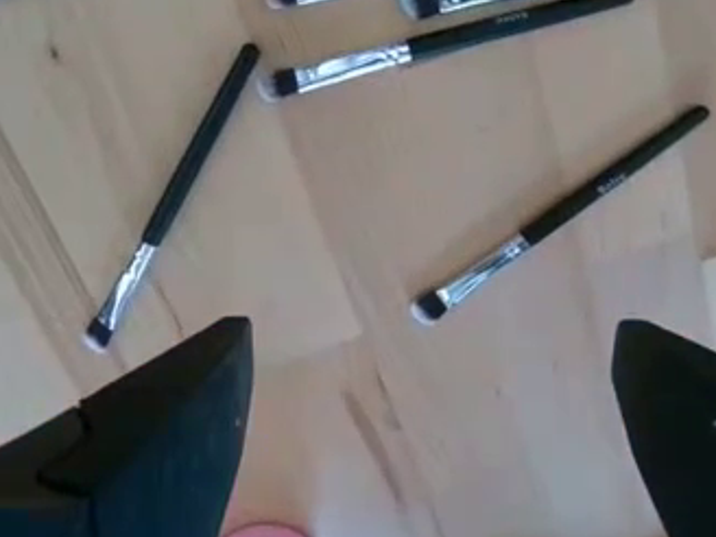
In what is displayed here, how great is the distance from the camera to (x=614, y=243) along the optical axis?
0.929ft

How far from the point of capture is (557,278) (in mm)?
288

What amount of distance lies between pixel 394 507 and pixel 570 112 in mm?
191

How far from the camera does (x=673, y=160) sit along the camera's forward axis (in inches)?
10.66

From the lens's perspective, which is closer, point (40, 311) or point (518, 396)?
point (40, 311)

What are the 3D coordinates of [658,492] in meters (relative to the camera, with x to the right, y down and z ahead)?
(0.040, 0.030, 0.095)

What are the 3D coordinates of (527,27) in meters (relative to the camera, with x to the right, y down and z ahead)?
(0.060, -0.085, 0.245)

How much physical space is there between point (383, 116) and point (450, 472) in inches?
6.48

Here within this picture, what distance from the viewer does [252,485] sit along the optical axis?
320 mm

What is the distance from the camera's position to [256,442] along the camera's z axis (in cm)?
31.1

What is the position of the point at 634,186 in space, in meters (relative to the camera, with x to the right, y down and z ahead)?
(0.108, -0.032, 0.274)

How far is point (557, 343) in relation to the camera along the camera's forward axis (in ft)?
0.985

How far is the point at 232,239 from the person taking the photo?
0.273 metres

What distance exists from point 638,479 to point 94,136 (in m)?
0.279

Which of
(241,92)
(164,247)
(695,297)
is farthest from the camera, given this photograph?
(695,297)

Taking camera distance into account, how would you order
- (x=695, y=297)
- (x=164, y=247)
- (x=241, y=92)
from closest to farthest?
(x=241, y=92) → (x=164, y=247) → (x=695, y=297)

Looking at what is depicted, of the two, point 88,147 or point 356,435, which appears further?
point 356,435

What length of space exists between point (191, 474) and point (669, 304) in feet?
0.859

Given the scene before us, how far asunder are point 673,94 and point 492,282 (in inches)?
3.91

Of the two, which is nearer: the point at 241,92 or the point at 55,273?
the point at 241,92

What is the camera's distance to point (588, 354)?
0.303 metres

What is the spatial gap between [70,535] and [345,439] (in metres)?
0.263

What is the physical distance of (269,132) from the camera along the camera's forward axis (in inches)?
10.14
